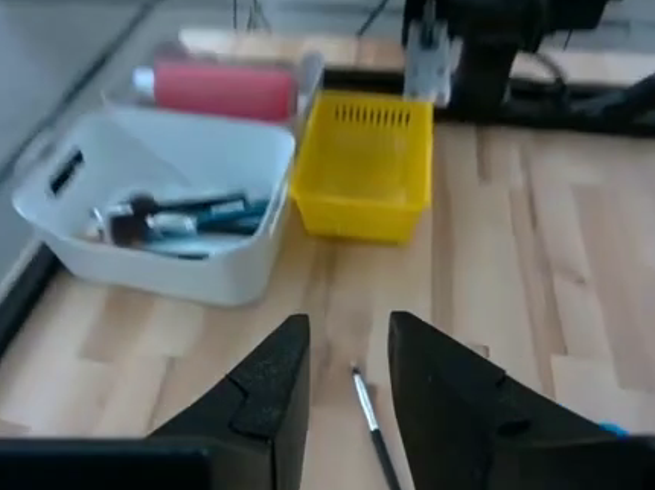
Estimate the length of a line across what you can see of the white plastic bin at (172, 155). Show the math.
Real size ~ 16.0 cm
Edges: (137, 287), (166, 111)
Apparent size = sqrt((166 - 137)**2 + (287 - 111)**2) = 178 px
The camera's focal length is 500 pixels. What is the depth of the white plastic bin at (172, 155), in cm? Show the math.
Distance from the camera = focal length * real size / apparent size = 500 * 16.0 / 178 = 44.9 cm
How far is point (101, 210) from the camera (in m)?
0.464
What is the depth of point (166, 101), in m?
0.483
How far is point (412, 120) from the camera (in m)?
0.494
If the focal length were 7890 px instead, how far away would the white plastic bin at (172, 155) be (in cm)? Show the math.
Distance from the camera = focal length * real size / apparent size = 7890 * 16.0 / 178 = 709.2 cm
